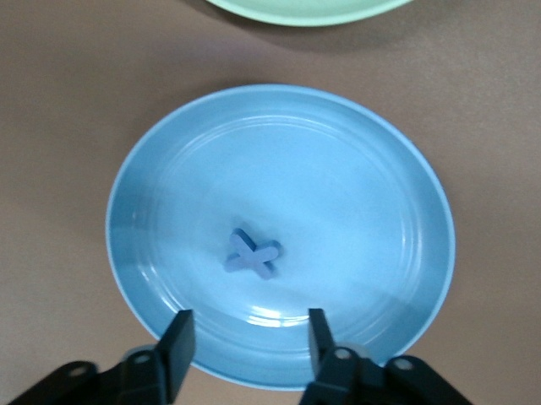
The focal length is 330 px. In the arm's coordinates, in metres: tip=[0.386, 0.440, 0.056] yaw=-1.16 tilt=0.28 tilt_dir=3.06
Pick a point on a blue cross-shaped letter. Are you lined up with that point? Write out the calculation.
Blue cross-shaped letter: pixel (254, 257)
Going straight down, the gripper lands at: (263, 273)
Gap right in the picture ≈ -0.006 m
Gap up in the picture ≈ 0.011 m
Picture right, in the arm's axes = (cos(yaw), sin(yaw)) = (cos(-1.16), sin(-1.16)) = (0.399, -0.917)
Picture up, in the arm's axes = (-sin(yaw), cos(yaw)) = (0.917, 0.399)
Move = gap right × picture right + gap up × picture up = -0.006 × (0.399, -0.917) + 0.011 × (0.917, 0.399) = (0.008, 0.010) m
Goal = tip + move = (0.386, 0.440) + (0.008, 0.010) = (0.394, 0.450) m
Distance to move = √(0.008² + 0.010²) = 0.013 m
Lined up (within 0.02 m)? 0.013 < 0.02, so yes
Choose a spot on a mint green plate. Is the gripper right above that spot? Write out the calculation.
Mint green plate: pixel (299, 13)
Going straight down, the gripper lands at: (263, 273)
Gap right in the picture ≈ 0.020 m
Gap up in the picture ≈ 0.141 m
Picture right, in the arm's axes = (cos(yaw), sin(yaw)) = (cos(-1.16), sin(-1.16)) = (0.399, -0.917)
Picture up, in the arm's axes = (-sin(yaw), cos(yaw)) = (0.917, 0.399)
Move = gap right × picture right + gap up × picture up = 0.020 × (0.399, -0.917) + 0.141 × (0.917, 0.399) = (0.137, 0.038) m
Goal = tip + move = (0.386, 0.440) + (0.137, 0.038) = (0.523, 0.478) m
Distance to move = √(0.137² + 0.038²) = 0.142 m
Lined up (within 0.02 m)? 0.142 ≥ 0.02, so no
